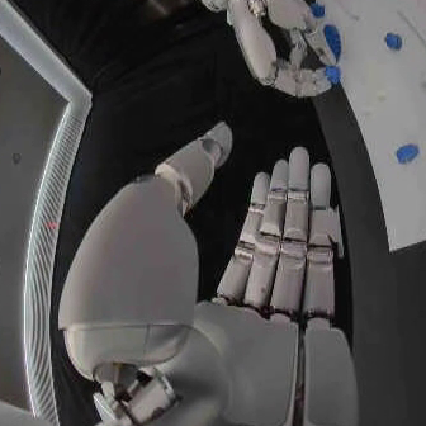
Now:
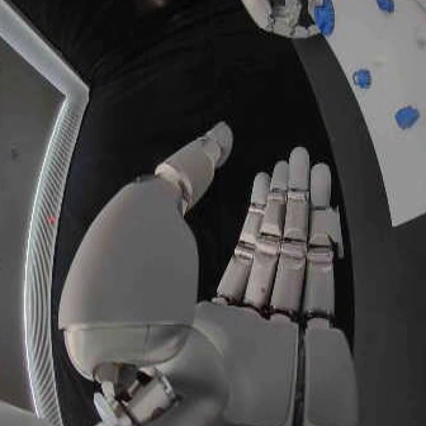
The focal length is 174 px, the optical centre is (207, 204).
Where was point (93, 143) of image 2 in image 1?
[95, 151]
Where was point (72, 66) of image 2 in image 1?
[76, 72]
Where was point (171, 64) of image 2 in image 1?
[174, 74]
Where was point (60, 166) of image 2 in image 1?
[61, 172]
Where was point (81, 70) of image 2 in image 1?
[84, 76]
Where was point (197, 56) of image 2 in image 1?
[200, 67]
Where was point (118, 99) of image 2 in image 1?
[121, 107]
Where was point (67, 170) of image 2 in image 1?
[69, 176]
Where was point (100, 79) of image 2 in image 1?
[103, 86]
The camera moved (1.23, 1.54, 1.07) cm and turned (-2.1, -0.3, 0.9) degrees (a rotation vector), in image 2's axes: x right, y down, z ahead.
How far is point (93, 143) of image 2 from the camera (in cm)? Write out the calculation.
Same point in image 1: (95, 151)
Lens distortion: too large to triangulate
Depth by eye ≈ 115.6 cm
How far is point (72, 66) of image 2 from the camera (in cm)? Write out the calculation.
Same point in image 1: (76, 72)
Lens distortion: too large to triangulate
Depth by eye ≈ 124.6 cm
